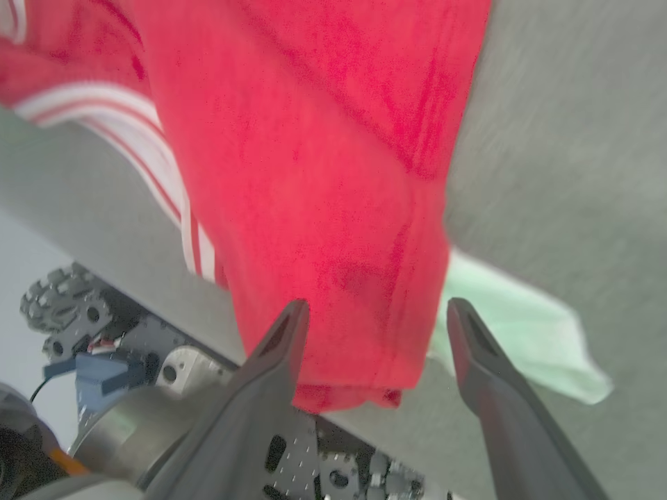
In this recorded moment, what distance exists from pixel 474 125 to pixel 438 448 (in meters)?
0.160

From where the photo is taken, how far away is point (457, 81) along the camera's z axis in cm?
12.2

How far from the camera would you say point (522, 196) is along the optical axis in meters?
0.129

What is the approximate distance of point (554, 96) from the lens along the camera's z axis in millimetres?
119

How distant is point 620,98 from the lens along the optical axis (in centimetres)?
11.0

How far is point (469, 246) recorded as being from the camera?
0.142 m

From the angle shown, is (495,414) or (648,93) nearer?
(495,414)

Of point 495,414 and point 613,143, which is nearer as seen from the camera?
point 495,414

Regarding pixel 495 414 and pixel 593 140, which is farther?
pixel 593 140

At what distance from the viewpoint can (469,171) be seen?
0.136 meters

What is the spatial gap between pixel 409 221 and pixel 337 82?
0.060m

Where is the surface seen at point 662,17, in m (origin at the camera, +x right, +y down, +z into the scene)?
(0.113, -0.081, 0.101)

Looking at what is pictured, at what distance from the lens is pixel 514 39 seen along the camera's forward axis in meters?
0.120

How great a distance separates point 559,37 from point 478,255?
0.087 m

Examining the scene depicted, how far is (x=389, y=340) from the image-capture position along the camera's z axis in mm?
146

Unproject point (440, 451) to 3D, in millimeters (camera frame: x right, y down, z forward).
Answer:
(56, 106, 174)

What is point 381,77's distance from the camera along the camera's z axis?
0.125m

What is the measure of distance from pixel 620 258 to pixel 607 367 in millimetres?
46

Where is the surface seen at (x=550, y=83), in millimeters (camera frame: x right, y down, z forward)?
(81, -62, 118)

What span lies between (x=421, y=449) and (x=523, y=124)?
0.167 metres

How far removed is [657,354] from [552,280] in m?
0.049
